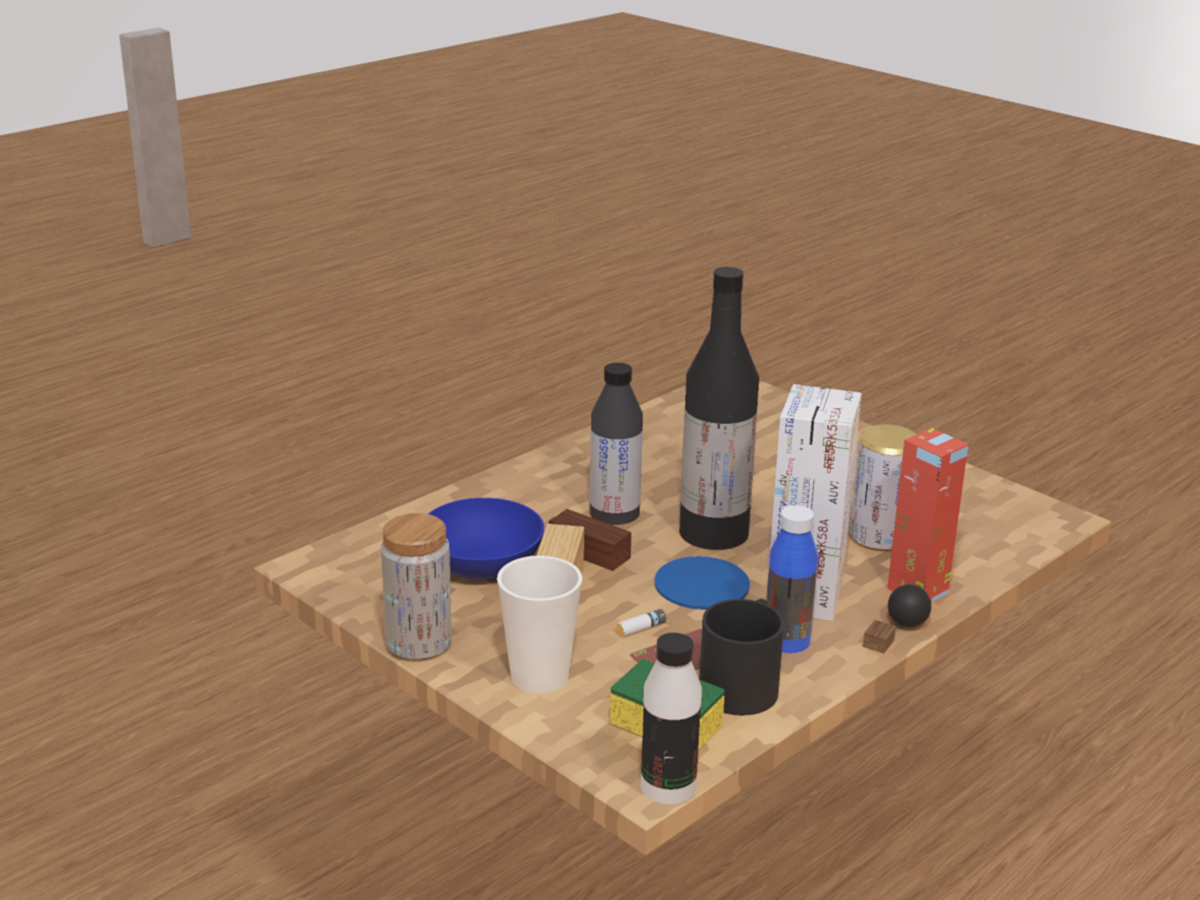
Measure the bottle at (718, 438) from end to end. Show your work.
Actual size ≈ 30.7 cm
Edges: (712, 549), (729, 267)
Size in pixels = sqrt((729 - 712)^2 + (549 - 267)^2) = 283 px
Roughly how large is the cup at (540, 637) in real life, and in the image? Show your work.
Actual size ≈ 12.5 cm
Edges: (540, 556), (540, 693)
Size in pixels = 693 - 556 = 137 px
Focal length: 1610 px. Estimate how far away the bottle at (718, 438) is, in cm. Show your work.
Depth = focal length * actual size / size in pixels = 1610 * 30.7 / 283 = 174.7 cm
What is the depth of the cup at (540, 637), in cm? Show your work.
Depth = focal length * actual size / size in pixels = 1610 * 12.5 / 137 = 146.9 cm
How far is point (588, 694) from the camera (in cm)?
148.5
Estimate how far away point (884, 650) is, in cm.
155.1
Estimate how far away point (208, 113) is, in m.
5.916
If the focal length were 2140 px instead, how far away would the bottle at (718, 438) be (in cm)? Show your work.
Depth = focal length * actual size / size in pixels = 2140 * 30.7 / 283 = 232.1 cm
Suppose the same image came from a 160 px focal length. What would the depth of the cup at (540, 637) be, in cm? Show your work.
Depth = focal length * actual size / size in pixels = 160 * 12.5 / 137 = 14.6 cm
